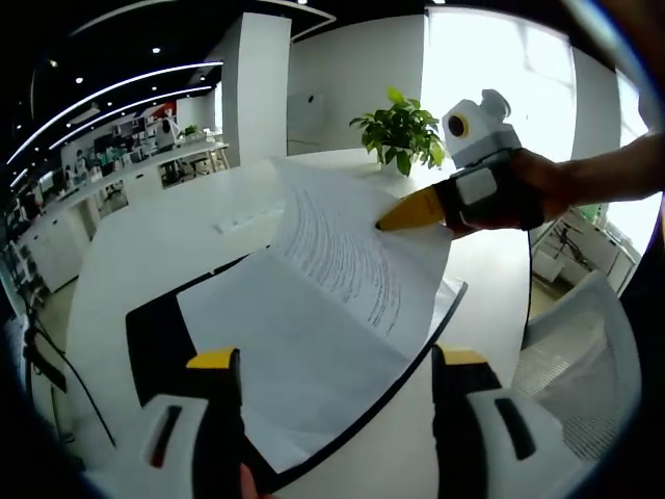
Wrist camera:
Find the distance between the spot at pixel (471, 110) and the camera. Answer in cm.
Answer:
14.6 cm.
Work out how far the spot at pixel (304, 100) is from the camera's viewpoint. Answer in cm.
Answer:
280.4 cm.
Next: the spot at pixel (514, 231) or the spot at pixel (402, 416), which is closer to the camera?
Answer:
The spot at pixel (402, 416).
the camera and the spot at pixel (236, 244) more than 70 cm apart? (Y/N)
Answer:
N.
